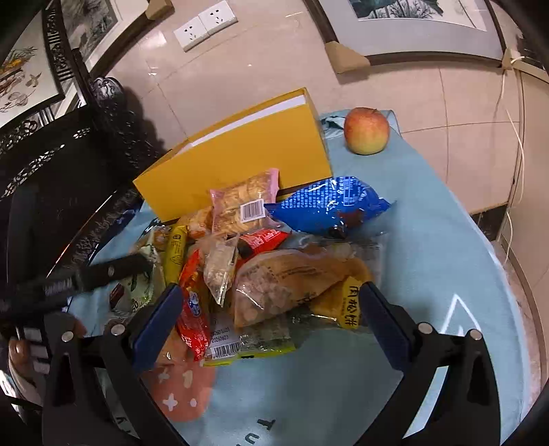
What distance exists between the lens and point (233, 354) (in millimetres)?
139

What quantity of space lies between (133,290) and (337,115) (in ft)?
1.63

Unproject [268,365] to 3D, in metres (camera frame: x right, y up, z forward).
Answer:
(-0.003, -0.105, 0.131)

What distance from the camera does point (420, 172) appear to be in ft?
0.71

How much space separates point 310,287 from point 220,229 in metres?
0.15

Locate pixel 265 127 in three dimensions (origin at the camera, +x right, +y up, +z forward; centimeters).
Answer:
(-0.8, 11.1, 22.5)

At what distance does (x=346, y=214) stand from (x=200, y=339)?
155 mm

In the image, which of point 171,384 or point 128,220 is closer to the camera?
point 171,384

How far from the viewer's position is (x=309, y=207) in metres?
0.18

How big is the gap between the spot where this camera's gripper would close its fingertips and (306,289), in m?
0.03

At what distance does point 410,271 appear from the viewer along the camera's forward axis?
0.14 metres

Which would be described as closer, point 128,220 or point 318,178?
point 318,178

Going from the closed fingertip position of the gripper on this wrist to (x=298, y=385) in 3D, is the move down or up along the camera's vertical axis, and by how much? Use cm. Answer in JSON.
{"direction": "down", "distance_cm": 7.3}

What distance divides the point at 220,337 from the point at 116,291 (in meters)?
0.25

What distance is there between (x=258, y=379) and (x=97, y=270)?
137mm

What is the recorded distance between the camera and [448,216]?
0.502ft

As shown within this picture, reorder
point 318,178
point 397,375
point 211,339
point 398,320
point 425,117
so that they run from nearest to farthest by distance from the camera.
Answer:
point 398,320 < point 397,375 < point 211,339 < point 318,178 < point 425,117

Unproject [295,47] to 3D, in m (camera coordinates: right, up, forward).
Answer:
(0.057, 0.433, 0.378)

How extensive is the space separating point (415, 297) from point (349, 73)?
524 millimetres

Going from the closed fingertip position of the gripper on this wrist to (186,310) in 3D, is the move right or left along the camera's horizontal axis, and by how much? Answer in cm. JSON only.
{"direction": "left", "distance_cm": 6.5}

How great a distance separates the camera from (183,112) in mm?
523

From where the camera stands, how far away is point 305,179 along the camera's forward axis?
267 mm

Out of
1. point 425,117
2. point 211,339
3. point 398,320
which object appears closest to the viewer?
point 398,320

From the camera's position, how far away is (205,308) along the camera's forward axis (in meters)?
0.15

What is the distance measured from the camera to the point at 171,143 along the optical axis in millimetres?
594

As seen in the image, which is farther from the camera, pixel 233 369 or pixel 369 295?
pixel 233 369

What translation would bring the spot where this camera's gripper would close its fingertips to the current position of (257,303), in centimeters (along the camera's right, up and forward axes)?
(-1.1, -1.5, 0.1)
